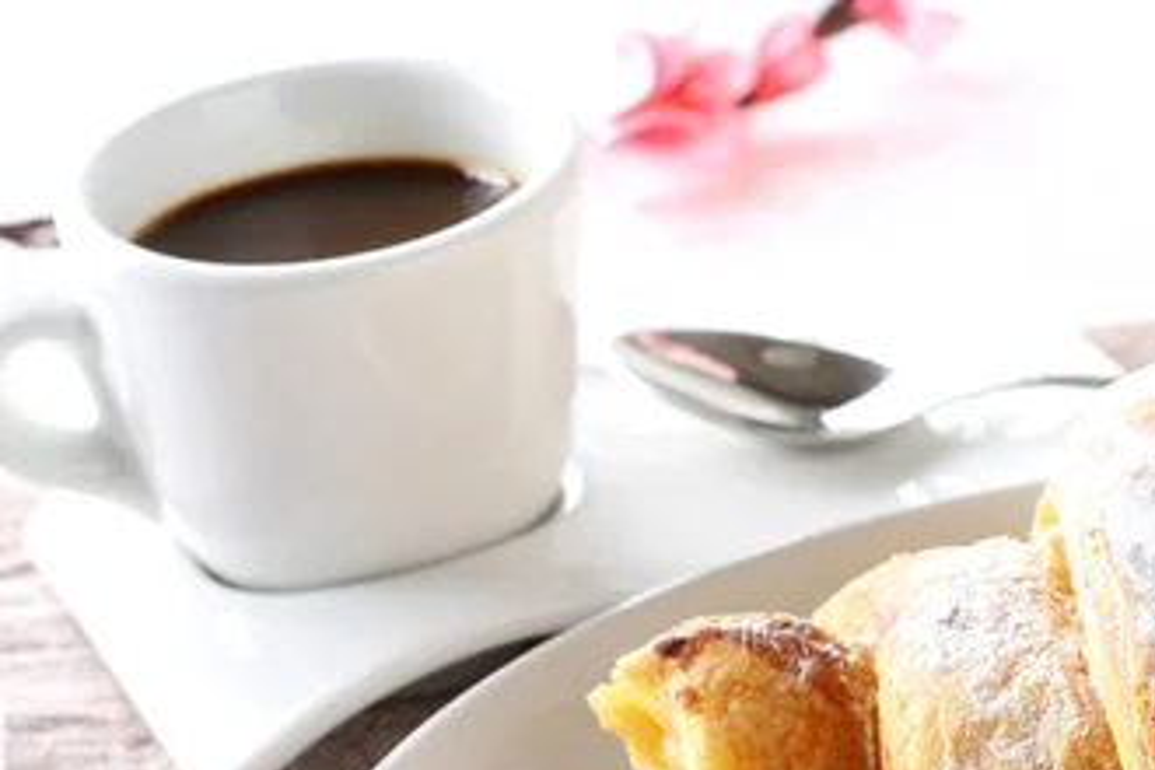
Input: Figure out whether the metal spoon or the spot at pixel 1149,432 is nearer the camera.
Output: The spot at pixel 1149,432.
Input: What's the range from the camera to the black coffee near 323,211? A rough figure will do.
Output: 55 centimeters.
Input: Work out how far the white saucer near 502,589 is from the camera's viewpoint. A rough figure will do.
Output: 54 centimeters.
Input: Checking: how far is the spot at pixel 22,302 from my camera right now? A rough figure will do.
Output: 53 centimeters.
